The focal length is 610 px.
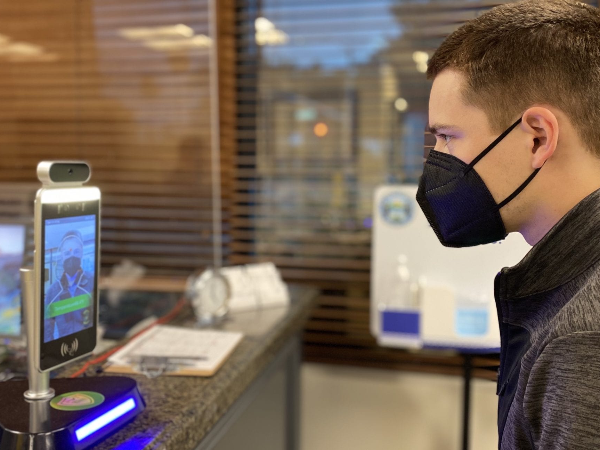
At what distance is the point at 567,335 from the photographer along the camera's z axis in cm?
73

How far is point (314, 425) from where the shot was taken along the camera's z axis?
8.60 feet

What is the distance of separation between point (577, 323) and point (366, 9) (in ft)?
6.55

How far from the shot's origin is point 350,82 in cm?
251

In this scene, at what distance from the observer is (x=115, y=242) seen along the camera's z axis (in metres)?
2.11

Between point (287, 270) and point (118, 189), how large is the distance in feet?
2.67

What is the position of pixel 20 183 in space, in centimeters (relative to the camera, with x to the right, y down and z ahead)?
(-83, -12, 179)

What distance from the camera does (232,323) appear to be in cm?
185

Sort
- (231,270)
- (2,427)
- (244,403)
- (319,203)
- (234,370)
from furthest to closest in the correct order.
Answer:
(319,203) > (231,270) > (244,403) > (234,370) > (2,427)

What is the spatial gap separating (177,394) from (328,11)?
5.90ft

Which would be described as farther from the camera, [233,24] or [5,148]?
[233,24]

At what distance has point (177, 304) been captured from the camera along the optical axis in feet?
6.78

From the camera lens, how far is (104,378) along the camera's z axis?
1.10 meters

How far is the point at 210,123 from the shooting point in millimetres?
2577

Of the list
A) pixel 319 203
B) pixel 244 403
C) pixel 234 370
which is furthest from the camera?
pixel 319 203

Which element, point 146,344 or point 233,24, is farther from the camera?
point 233,24

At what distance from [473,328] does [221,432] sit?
90cm

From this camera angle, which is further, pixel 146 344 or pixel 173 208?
pixel 173 208

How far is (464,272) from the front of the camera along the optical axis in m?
2.08

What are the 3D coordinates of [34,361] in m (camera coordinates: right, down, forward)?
(-0.40, 0.21, 0.91)

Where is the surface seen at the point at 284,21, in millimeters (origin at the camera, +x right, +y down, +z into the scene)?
(-67, -850, 2549)

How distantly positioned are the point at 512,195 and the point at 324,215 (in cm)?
162

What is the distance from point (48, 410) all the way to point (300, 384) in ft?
5.69
